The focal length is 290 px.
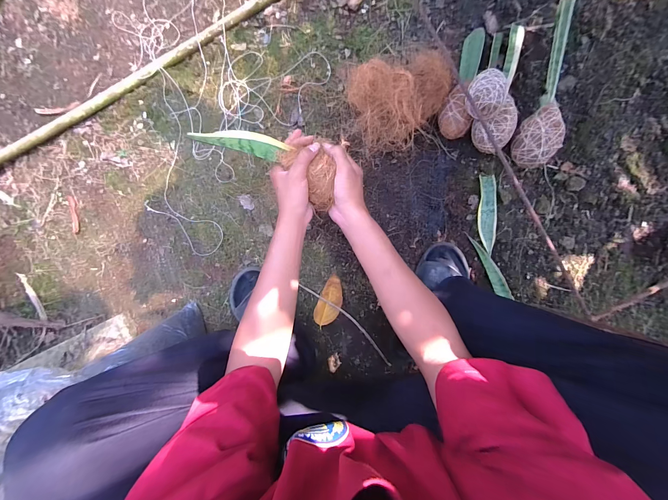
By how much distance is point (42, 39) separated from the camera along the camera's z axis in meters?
0.67

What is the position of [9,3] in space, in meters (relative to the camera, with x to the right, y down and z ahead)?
(-0.750, -0.571, 0.668)

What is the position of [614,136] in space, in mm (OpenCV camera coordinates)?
(581, -237, 599)

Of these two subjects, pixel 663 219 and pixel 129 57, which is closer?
pixel 663 219

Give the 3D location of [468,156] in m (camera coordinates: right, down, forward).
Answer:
(0.286, -0.199, 0.612)

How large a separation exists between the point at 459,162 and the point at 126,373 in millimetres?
664

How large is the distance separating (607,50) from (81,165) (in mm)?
1168

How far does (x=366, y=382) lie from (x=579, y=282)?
0.50 metres

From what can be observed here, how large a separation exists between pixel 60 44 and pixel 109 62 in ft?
0.44

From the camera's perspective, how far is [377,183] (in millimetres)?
606

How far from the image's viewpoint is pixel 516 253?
2.014ft

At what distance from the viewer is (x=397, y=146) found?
0.58 metres

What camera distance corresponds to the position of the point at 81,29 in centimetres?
66.2

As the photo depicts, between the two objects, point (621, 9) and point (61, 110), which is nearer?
point (621, 9)

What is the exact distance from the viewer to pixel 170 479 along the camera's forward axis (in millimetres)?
231

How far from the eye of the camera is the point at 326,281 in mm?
653

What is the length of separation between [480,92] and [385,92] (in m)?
0.16

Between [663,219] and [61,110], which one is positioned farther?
[61,110]

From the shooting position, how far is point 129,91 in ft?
2.11

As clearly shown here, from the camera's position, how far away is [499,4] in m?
0.61

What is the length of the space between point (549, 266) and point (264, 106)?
705 millimetres
